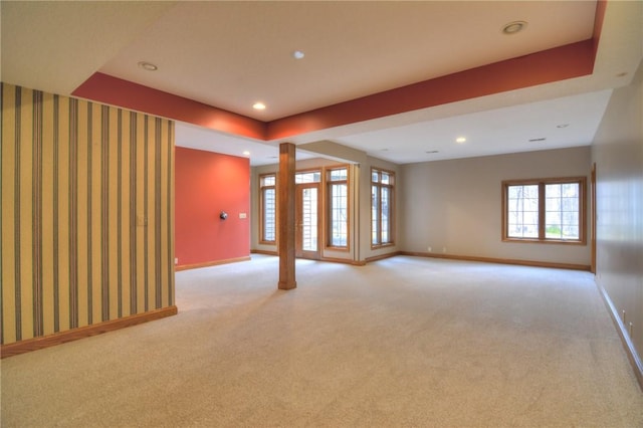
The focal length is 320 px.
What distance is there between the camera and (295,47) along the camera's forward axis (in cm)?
268

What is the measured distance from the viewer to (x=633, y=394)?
2.17 m

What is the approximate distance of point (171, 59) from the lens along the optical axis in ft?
9.41

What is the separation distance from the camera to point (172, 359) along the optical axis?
2.70 meters

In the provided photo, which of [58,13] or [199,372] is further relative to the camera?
[199,372]

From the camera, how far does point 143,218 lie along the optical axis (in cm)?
364

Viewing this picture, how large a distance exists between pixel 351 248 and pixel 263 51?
5.44 metres

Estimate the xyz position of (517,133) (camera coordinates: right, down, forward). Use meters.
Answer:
(3.42, -1.41, 5.64)

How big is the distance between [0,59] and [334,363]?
3.28m

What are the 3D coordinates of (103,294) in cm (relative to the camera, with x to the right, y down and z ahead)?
(-222, 83, 331)

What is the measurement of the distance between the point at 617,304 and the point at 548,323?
696 millimetres

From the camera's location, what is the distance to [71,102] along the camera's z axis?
310 centimetres

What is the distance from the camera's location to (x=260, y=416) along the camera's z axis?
1.94 metres

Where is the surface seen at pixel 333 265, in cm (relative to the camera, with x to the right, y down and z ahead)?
(26, 118, 738)

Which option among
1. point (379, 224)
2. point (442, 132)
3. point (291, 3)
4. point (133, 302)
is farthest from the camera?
point (379, 224)

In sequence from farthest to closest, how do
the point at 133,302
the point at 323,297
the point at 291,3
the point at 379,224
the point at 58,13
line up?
the point at 379,224
the point at 323,297
the point at 133,302
the point at 291,3
the point at 58,13

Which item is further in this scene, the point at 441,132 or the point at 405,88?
the point at 441,132

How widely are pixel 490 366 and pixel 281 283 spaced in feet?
10.6

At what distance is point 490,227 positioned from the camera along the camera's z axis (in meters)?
7.84

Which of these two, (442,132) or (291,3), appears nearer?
(291,3)

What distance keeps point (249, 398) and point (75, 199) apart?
101 inches

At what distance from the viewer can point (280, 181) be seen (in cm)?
514

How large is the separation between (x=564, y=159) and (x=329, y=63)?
6.50 metres
